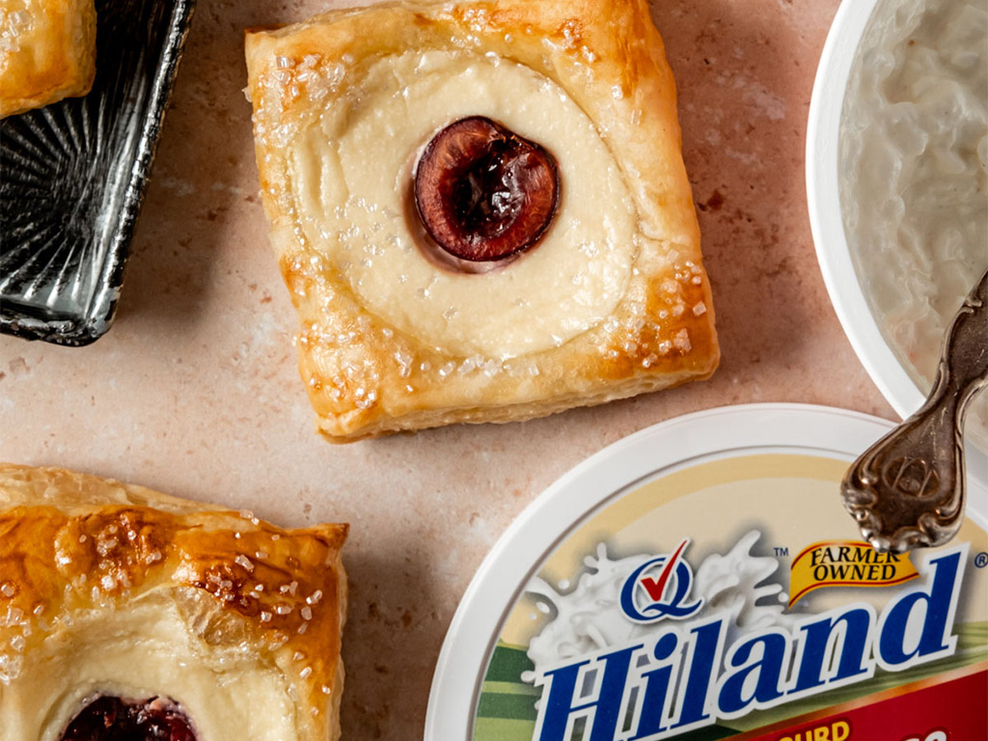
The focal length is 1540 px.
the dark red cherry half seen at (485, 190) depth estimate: 268 mm
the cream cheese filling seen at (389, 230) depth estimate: 265 mm
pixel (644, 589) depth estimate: 279 mm
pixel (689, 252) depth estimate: 265 mm
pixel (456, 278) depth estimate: 265 mm
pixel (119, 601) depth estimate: 255 mm
